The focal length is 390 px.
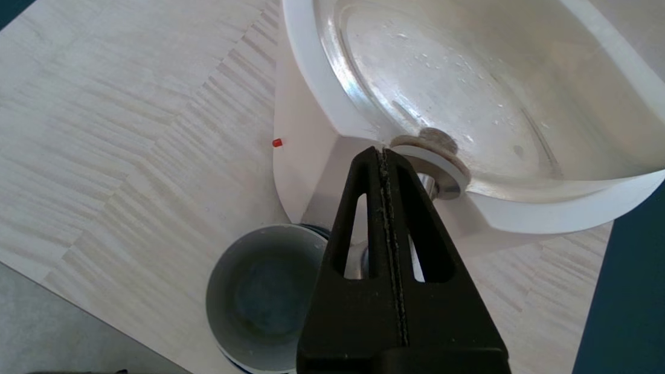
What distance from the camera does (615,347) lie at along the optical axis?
36.1cm

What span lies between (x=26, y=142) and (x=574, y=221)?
42.2 centimetres

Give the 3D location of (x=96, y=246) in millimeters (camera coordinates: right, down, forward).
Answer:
(-198, 50, 332)

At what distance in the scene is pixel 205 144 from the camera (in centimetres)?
36.6

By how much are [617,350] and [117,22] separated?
58.8cm

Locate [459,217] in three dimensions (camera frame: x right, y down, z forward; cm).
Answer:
(5.2, 1.2, 15.5)

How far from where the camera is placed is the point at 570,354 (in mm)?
347

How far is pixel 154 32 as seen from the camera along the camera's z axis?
39.2 cm

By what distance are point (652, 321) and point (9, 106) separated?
64.7 centimetres

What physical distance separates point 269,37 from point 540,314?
1.254 ft

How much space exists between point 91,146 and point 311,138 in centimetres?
28.0

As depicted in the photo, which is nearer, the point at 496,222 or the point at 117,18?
the point at 496,222

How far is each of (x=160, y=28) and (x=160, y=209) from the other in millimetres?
189

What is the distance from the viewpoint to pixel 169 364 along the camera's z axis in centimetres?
31.7

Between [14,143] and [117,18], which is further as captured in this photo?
[117,18]

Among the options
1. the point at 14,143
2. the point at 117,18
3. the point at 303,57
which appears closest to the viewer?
the point at 303,57

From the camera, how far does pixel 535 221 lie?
0.152m

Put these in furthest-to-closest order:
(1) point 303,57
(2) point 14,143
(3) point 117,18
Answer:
(3) point 117,18 > (2) point 14,143 > (1) point 303,57

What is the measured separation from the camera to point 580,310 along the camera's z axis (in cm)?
35.9

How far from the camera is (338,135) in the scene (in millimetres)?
143

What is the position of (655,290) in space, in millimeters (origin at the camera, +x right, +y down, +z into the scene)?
(332, 107, 384)

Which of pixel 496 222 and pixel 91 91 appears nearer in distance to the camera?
pixel 496 222

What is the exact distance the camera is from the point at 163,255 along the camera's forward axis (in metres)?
0.336
